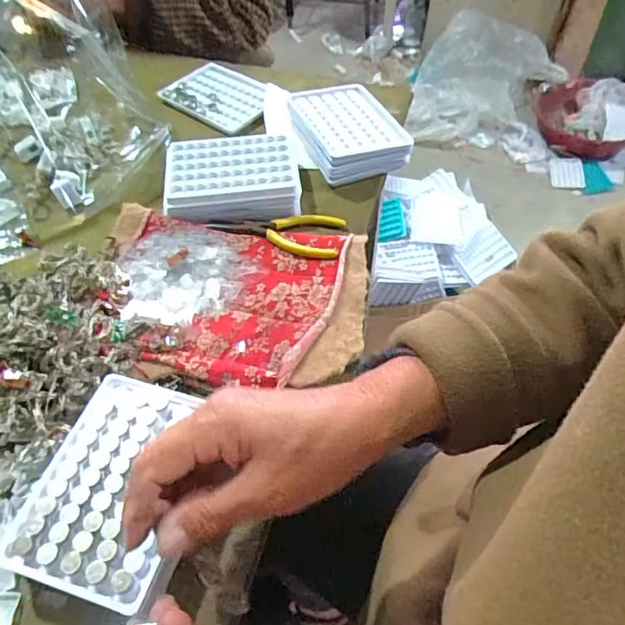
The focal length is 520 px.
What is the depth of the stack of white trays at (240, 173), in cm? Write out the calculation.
Endpoints: (163, 183), (300, 181)
Physical size ≈ 13.4 cm
Apparent size = √((300 - 163)² + (183 - 181)²) = 137 px
Distance = focal length × physical size / apparent size = 520 × 13.4 / 137 = 50.9 cm
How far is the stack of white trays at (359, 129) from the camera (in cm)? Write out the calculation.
Endpoints: (312, 161), (409, 134)
Physical size ≈ 10.8 cm
Apparent size = √((409 - 312)² + (161 - 134)²) = 101 px
Distance = focal length × physical size / apparent size = 520 × 10.8 / 101 = 55.6 cm
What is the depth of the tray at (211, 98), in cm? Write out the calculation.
Endpoints: (181, 77), (261, 117)
Physical size ≈ 10.8 cm
Apparent size = √((261 - 181)² + (117 - 77)²) = 89 px
Distance = focal length × physical size / apparent size = 520 × 10.8 / 89 = 63.1 cm
